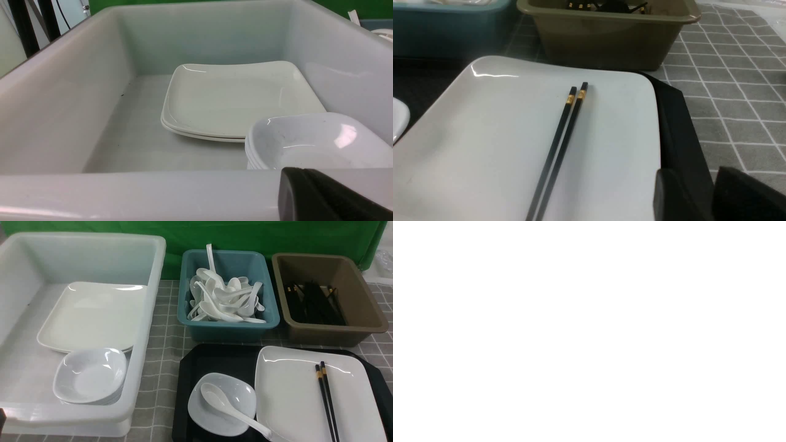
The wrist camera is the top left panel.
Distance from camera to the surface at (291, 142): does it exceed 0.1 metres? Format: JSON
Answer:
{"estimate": true}
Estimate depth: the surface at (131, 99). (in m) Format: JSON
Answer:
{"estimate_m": 0.508}
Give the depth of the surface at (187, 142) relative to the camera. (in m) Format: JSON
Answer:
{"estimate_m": 0.390}
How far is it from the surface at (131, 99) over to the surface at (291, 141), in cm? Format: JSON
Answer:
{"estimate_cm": 31.4}
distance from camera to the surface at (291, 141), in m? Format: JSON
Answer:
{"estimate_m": 0.291}
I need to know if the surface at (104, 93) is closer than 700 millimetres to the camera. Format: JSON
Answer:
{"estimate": true}
